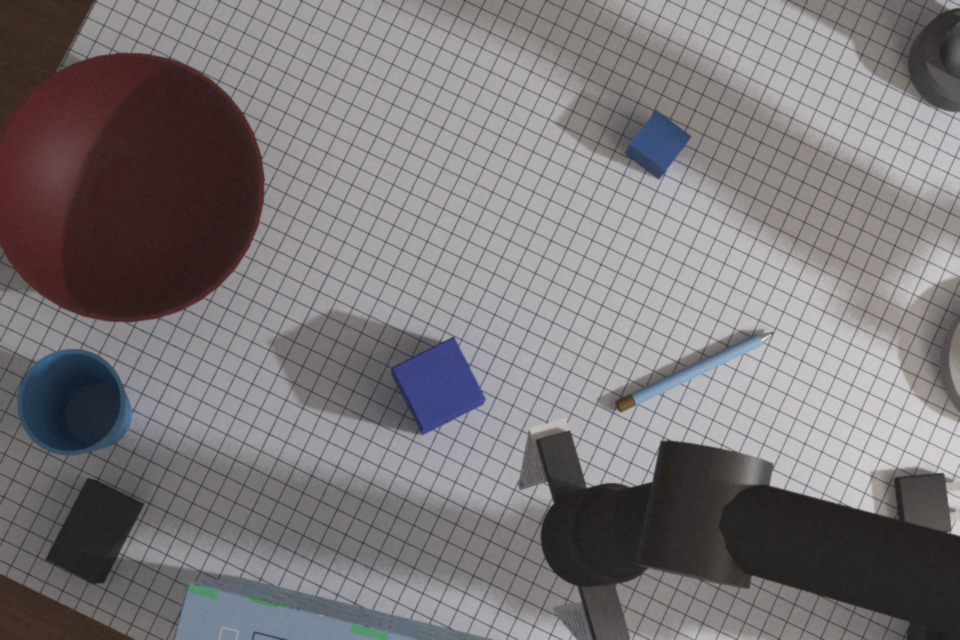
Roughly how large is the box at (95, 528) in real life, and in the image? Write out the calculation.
Real size ≈ 6.5 cm
Opposite edges: (73, 573), (115, 489)
Apparent size = √((115 - 73)² + (573 - 489)²) = 94 px
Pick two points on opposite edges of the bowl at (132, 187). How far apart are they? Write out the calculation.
Real size ≈ 19.2 cm
Opposite edges: (132, 53), (132, 321)
Apparent size = 321 - 53 = 268 px
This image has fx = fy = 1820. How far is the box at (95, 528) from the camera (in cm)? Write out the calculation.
Depth = focal length · real size / apparent size = 1820 · 6.5 / 94 = 125.9 cm
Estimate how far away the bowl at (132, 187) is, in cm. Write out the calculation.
Depth = focal length · real size / apparent size = 1820 · 19.2 / 268 = 130.4 cm
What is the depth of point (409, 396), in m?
1.298
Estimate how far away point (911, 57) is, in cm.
138.5
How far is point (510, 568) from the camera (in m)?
1.335
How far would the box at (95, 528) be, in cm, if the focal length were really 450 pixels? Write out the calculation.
Depth = focal length · real size / apparent size = 450 · 6.5 / 94 = 31.1 cm
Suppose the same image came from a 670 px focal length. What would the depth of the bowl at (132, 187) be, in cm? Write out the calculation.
Depth = focal length · real size / apparent size = 670 · 19.2 / 268 = 48.0 cm
